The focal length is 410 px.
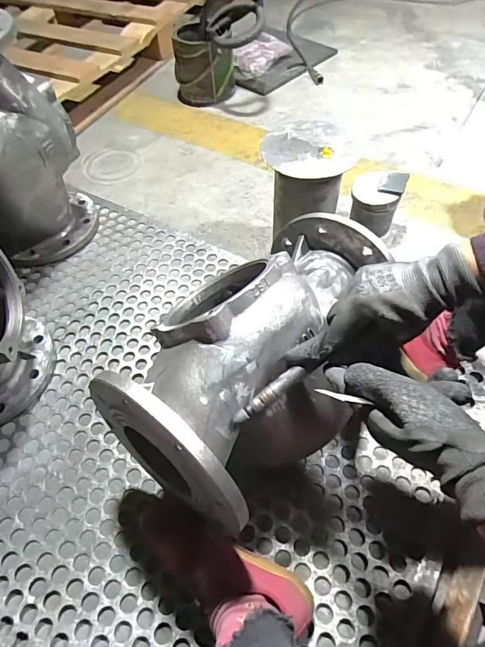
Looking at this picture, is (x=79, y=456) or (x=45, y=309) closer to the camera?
(x=79, y=456)

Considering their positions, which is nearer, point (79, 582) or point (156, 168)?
point (79, 582)

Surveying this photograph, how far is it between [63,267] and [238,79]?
78.0 centimetres

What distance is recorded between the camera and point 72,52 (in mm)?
1176

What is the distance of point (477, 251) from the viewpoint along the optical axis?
33.9 cm

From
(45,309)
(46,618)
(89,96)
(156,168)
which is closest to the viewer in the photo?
(46,618)

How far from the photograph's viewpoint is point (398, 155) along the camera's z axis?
0.977 m

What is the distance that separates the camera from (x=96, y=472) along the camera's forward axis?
0.583 meters

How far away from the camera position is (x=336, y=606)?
479 mm

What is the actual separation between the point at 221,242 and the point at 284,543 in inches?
22.03

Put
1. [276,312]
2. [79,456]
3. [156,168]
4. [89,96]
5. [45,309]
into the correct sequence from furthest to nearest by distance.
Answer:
[89,96] → [156,168] → [45,309] → [79,456] → [276,312]

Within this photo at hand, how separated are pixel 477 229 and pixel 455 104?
0.450m

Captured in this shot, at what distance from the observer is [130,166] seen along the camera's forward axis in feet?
3.261

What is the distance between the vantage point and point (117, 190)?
37.27 inches

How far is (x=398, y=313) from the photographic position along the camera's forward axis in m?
0.355

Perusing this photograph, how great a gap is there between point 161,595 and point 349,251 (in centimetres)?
49.3

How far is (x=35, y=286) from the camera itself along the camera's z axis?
0.791 meters

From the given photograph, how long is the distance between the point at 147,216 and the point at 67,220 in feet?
0.539

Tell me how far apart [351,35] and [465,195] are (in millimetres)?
843

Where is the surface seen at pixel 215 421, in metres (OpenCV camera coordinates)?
(-0.027, 0.096, 0.398)

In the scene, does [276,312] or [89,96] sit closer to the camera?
[276,312]

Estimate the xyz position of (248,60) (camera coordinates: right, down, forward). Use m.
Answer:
(0.017, -0.769, 1.196)

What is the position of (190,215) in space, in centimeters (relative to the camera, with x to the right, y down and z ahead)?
(-11.2, -23.5, 88.7)
